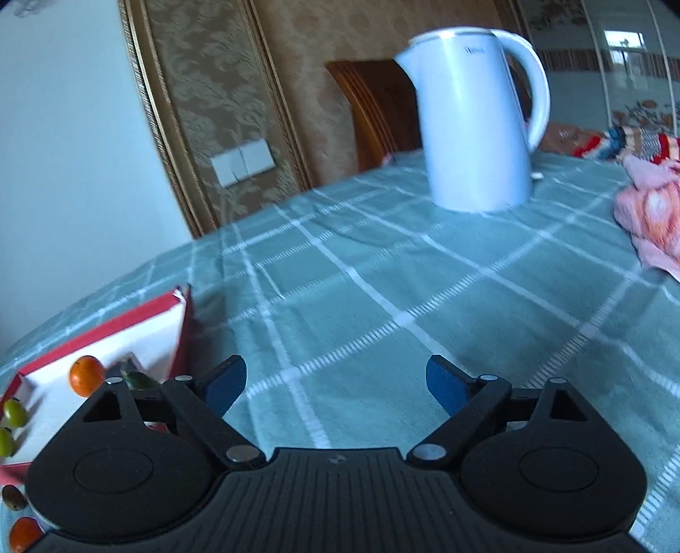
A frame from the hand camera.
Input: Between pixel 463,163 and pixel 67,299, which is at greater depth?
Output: Pixel 67,299
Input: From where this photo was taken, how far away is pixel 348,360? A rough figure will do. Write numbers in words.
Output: Twenty-one centimetres
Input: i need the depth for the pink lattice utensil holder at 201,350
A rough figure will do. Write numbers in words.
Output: Not in frame
